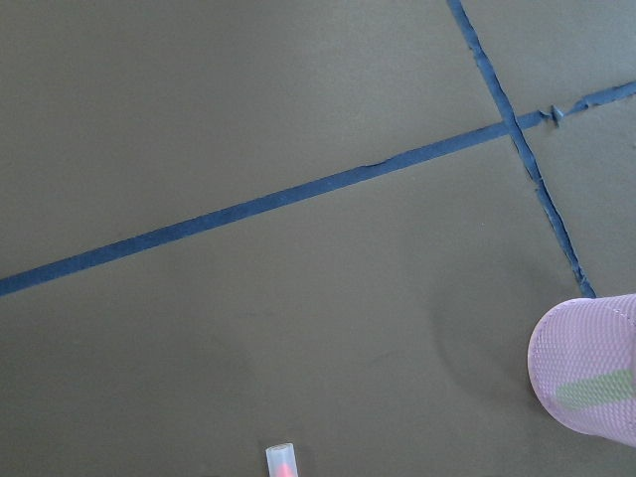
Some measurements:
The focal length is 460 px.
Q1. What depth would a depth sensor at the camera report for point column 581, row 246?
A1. approximately 0.304 meters

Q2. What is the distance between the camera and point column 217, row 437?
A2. approximately 0.266 meters

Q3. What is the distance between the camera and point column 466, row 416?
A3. approximately 0.277 meters

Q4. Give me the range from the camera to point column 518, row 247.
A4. approximately 0.301 meters

